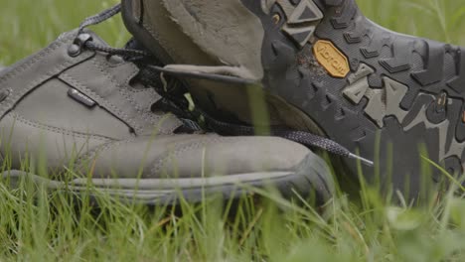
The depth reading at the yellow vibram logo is 30 inches.
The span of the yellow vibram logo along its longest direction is 1 inch.
